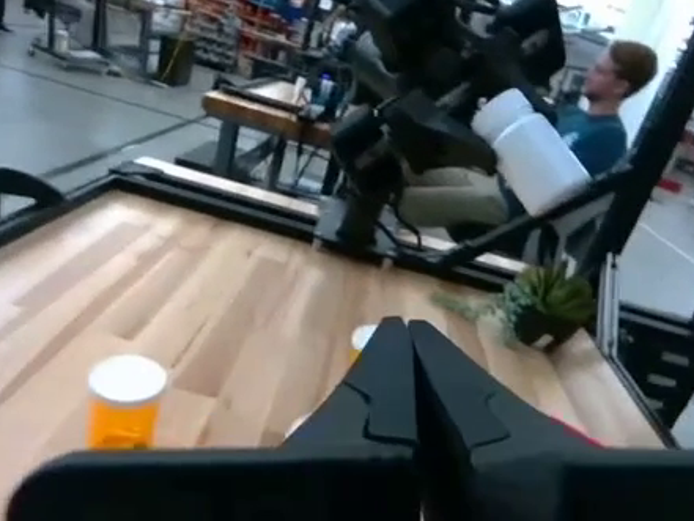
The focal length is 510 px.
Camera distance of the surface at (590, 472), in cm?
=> Approximately 3.7 centimetres
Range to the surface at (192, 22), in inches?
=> Approximately 179.5 inches
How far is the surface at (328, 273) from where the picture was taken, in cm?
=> Approximately 69.8 centimetres
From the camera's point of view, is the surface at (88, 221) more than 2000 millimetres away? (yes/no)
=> No
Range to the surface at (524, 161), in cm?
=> Approximately 29.6 centimetres
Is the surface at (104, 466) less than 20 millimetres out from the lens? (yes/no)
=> No
